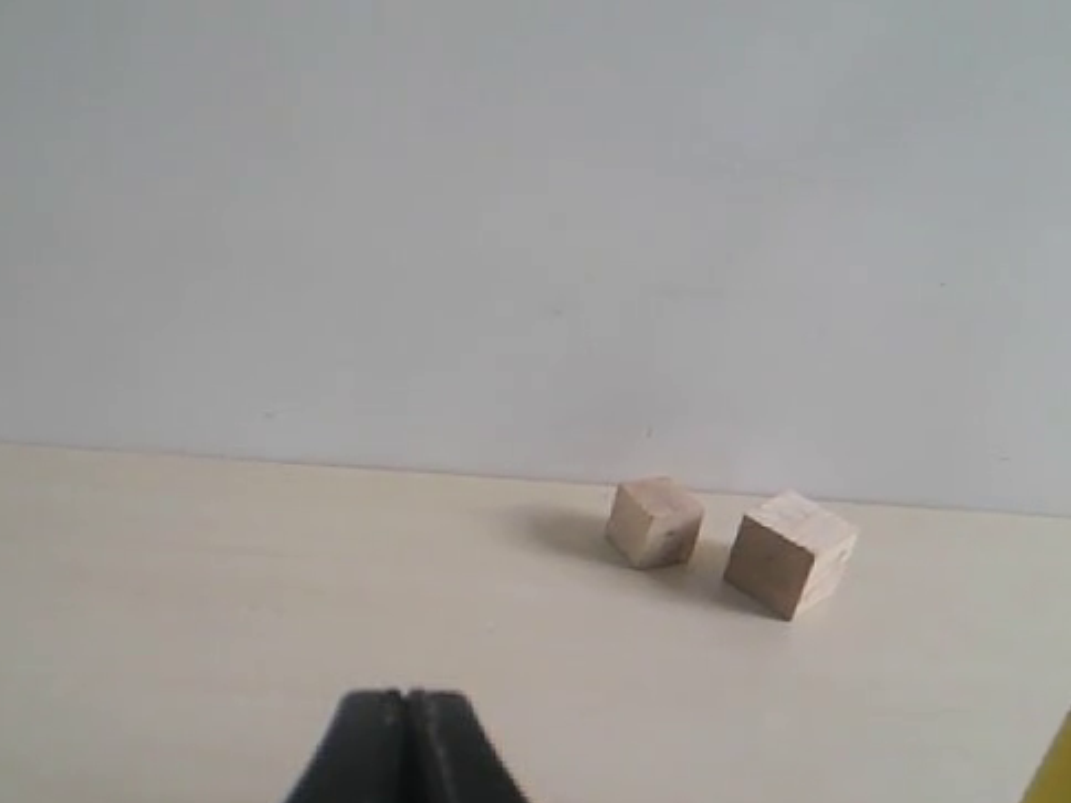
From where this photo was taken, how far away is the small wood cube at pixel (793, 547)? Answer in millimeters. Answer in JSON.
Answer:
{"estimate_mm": 631}
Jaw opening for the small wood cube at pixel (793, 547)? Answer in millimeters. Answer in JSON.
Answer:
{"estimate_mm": 67}
